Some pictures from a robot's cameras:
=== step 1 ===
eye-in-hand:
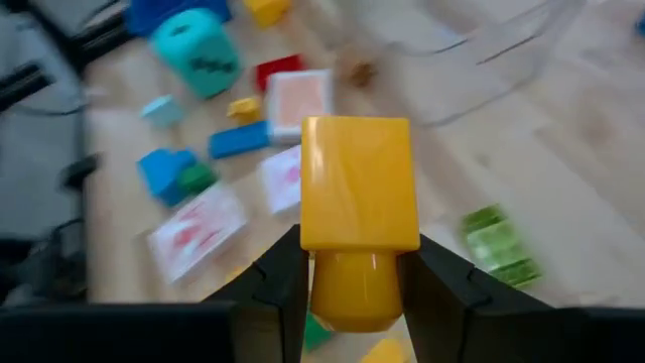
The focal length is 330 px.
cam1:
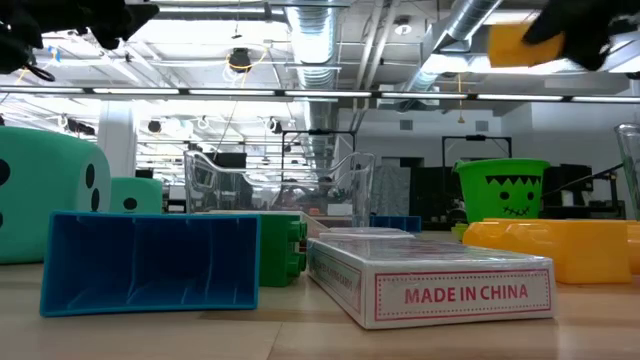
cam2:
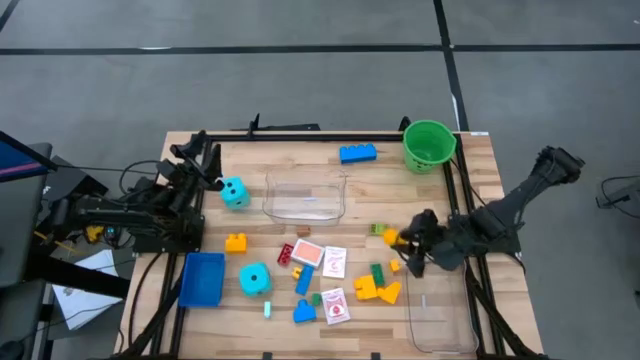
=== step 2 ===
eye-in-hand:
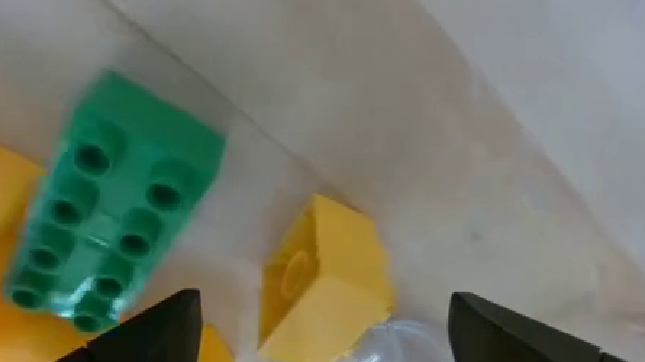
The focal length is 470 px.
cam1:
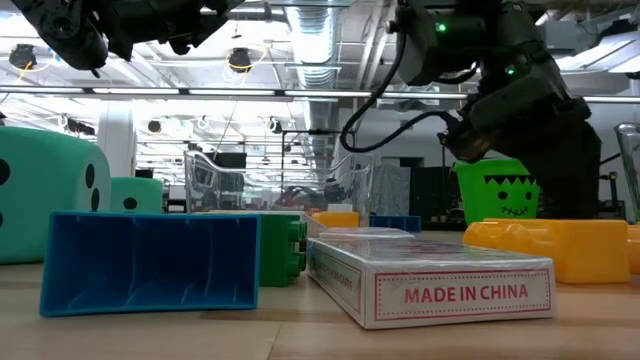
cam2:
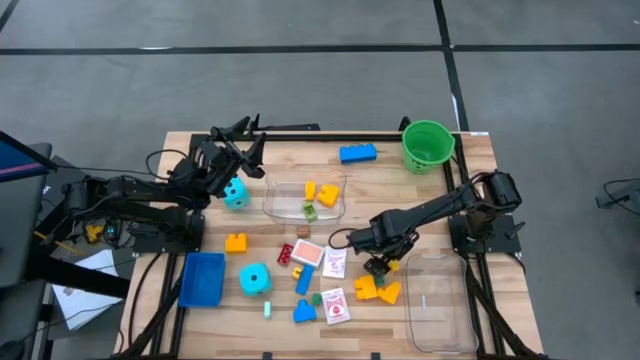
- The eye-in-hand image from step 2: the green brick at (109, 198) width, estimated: 31 millimeters
